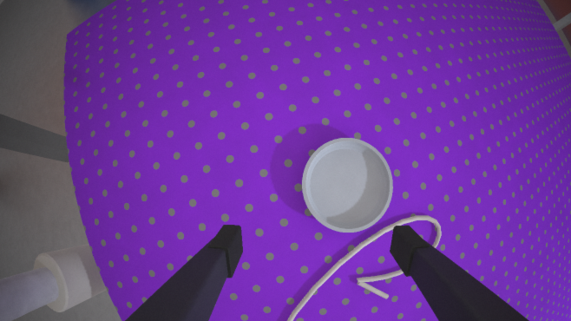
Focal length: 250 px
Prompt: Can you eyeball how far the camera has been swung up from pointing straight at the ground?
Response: 10°.

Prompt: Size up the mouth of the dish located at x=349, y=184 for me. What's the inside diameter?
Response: 4 in.

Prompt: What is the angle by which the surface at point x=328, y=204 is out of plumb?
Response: 90°.

